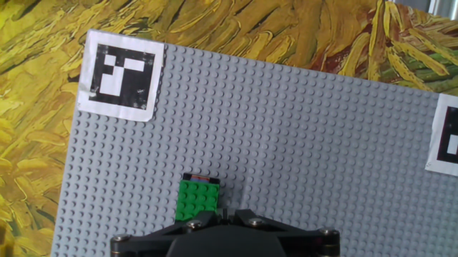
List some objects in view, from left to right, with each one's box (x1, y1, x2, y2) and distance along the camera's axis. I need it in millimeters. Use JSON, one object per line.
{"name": "gray lego baseplate", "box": [52, 44, 458, 256], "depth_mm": 290}
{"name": "black and white marker", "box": [77, 30, 164, 121], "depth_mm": 283}
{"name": "green lego brick", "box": [175, 180, 220, 221], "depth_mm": 264}

